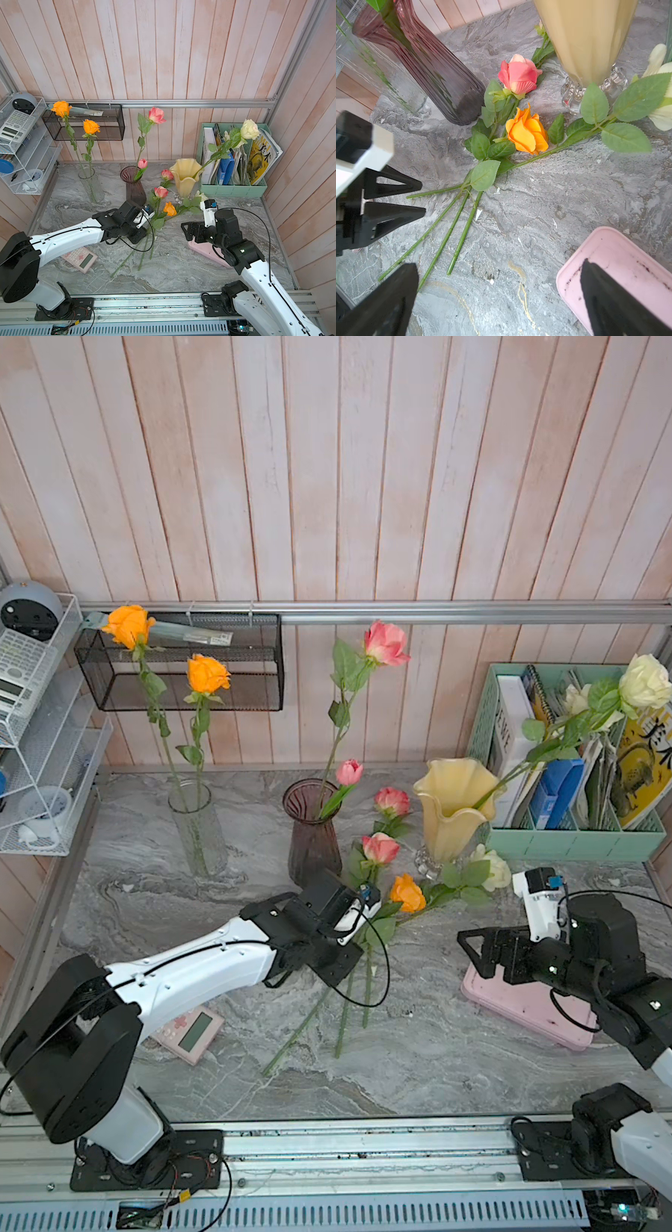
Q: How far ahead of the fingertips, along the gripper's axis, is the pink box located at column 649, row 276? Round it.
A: 0.05 meters
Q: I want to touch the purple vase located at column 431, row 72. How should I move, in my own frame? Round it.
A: left 0.12 meters, up 0.08 meters, forward 0.28 meters
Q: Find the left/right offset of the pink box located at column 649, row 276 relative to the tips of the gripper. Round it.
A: right 0.14 meters
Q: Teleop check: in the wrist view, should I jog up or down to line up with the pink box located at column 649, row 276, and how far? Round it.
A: down 0.08 meters
